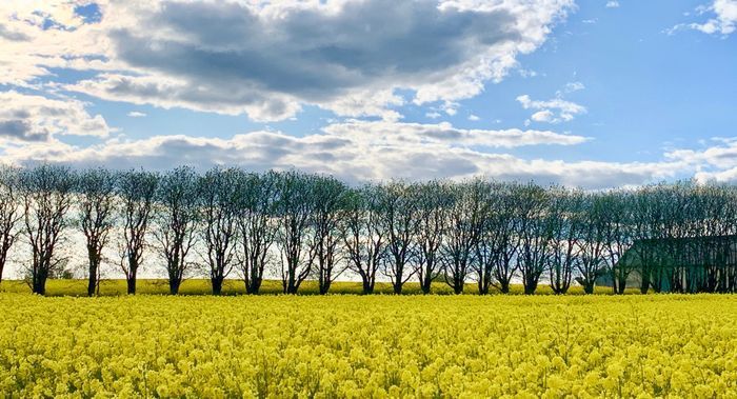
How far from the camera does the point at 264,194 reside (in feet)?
219

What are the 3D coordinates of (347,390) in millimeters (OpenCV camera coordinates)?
(-254, 2355, 8781)

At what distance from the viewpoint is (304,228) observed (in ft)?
218

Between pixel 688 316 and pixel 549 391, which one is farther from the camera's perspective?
pixel 688 316

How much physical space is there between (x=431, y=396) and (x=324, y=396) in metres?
1.38

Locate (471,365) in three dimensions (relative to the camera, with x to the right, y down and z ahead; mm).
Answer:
(1550, 2511, 10727)

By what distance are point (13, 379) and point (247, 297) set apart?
83.9 feet

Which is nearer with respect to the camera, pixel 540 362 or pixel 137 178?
pixel 540 362

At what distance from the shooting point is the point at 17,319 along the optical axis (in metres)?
18.7

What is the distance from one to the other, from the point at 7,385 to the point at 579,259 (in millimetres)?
70051

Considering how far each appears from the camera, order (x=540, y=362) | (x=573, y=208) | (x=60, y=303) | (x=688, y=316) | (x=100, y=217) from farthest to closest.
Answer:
(x=573, y=208), (x=100, y=217), (x=60, y=303), (x=688, y=316), (x=540, y=362)

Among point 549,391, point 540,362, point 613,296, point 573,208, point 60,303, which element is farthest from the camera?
point 573,208

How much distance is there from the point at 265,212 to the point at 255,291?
743cm

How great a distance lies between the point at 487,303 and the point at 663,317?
1368cm

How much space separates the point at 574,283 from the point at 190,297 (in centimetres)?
5113

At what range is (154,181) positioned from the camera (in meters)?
64.7

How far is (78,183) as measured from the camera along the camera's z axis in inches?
2515

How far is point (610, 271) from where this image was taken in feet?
249

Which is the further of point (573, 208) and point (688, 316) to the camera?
point (573, 208)

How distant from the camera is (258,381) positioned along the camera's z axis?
399 inches

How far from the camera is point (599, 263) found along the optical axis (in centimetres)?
7581

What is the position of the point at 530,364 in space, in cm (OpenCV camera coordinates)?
(228, 233, 1001)

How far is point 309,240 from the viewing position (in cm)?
6675
